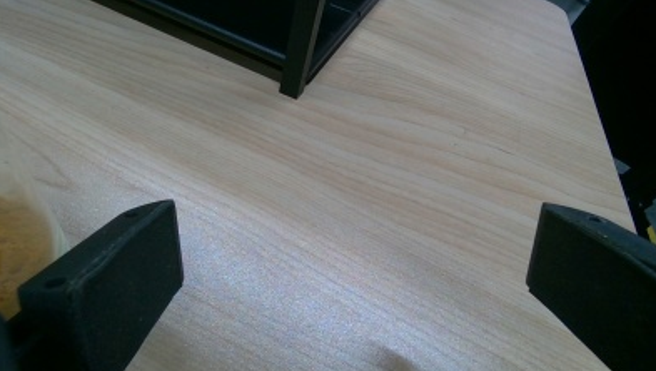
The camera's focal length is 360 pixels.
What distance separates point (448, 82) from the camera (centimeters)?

29.1 cm.

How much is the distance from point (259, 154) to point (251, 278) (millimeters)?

70 mm.

